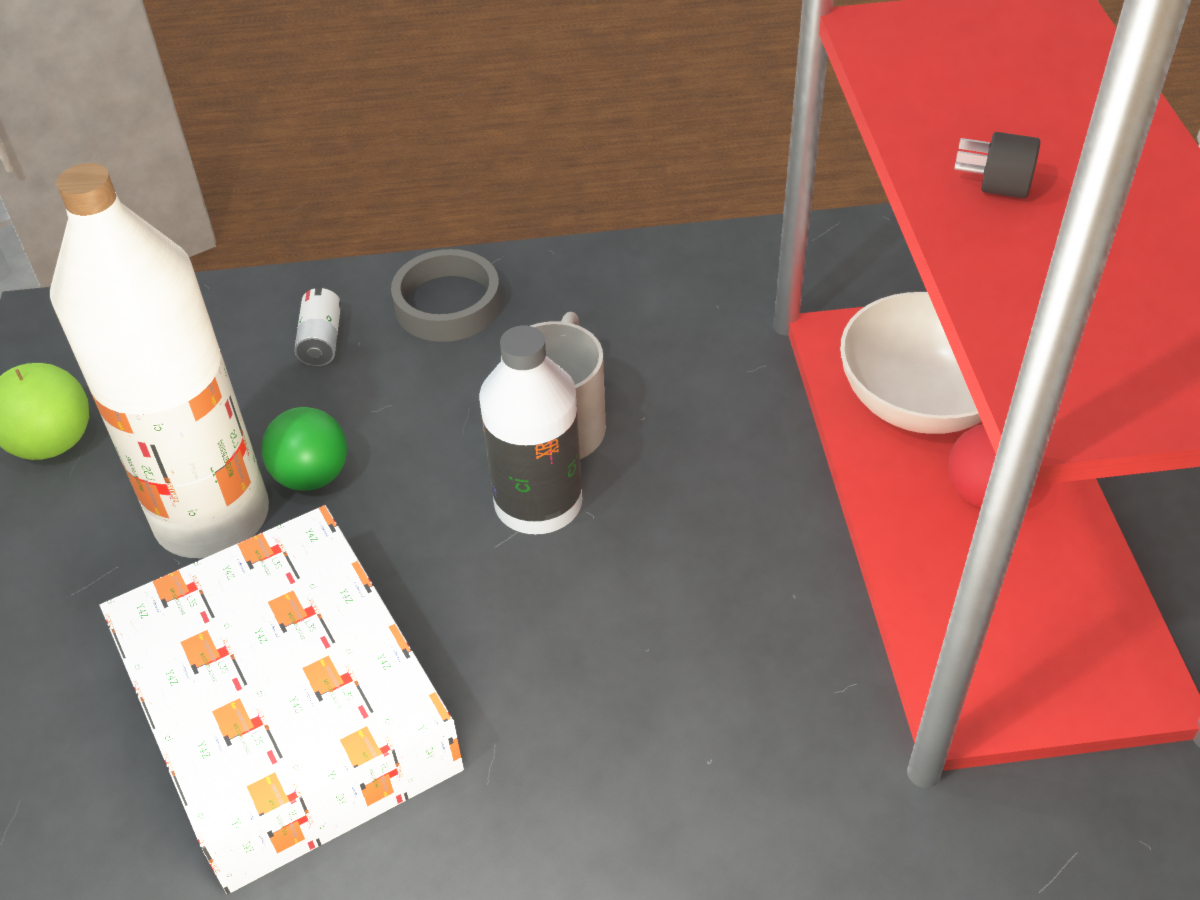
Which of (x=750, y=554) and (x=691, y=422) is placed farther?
(x=691, y=422)

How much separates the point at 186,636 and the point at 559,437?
0.279m

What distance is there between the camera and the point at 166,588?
909 mm

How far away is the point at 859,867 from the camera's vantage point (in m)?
0.832

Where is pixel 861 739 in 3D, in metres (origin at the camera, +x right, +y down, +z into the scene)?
(0.171, 0.189, 0.890)

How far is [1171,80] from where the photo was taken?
3.012m

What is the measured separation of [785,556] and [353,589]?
0.311m

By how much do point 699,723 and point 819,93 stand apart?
17.70 inches

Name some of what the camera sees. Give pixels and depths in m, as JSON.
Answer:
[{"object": "box", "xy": [281, 695], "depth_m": 0.851}, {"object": "ball", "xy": [304, 448], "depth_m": 1.001}]

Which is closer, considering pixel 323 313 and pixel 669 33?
pixel 323 313

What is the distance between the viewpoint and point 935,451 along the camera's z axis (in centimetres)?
103.6

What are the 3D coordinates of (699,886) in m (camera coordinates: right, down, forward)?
(0.060, 0.265, 0.827)

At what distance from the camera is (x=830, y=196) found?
2.775 m

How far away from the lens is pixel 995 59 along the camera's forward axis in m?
0.883

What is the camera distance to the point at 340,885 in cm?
83.4

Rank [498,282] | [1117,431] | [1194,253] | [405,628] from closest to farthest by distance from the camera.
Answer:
[1117,431]
[1194,253]
[405,628]
[498,282]

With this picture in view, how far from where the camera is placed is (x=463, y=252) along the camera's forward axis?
1.192 meters

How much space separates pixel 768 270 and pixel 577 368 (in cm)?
22.8
